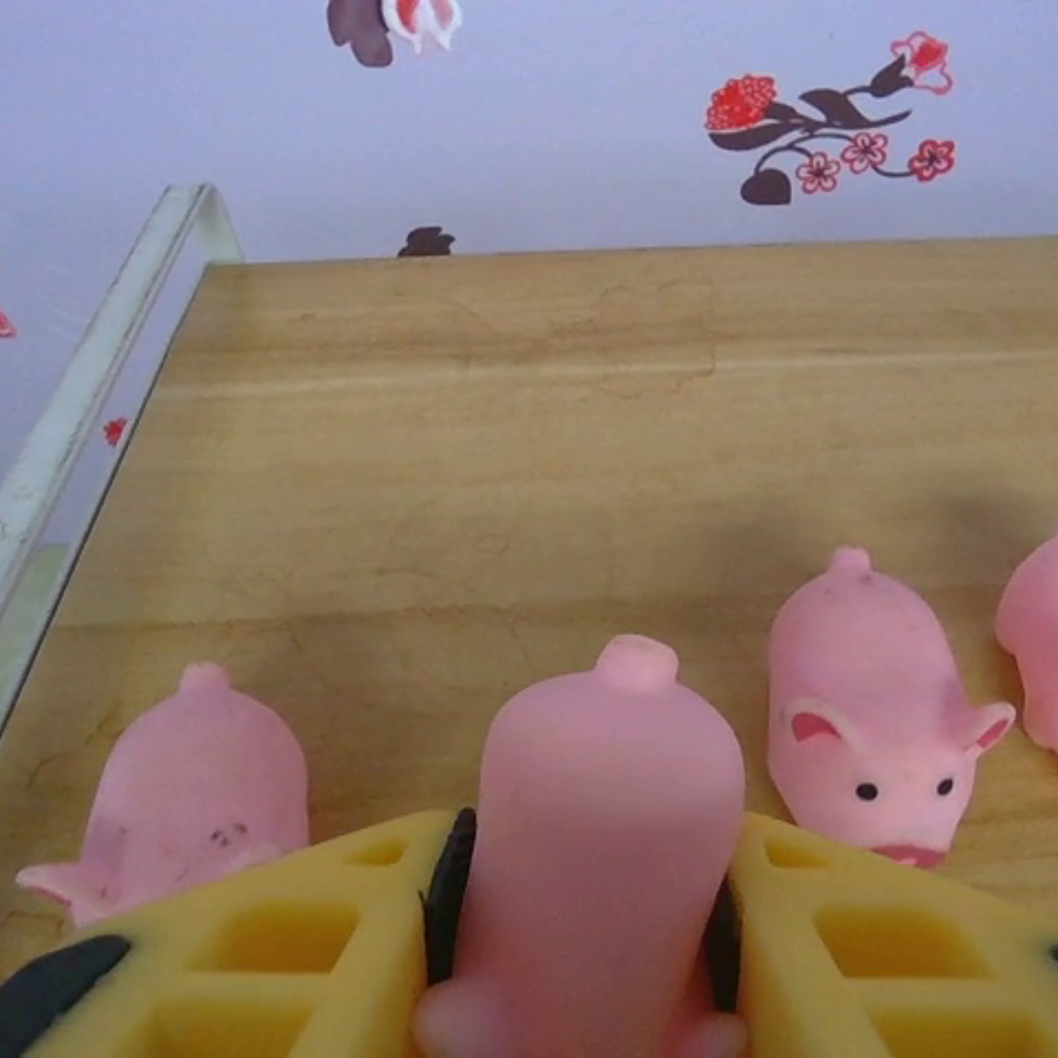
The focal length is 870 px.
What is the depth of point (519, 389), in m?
0.211
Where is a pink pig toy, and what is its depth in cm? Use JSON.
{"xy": [876, 739], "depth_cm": 12.3}
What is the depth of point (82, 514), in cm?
18.7
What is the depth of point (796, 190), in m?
0.422
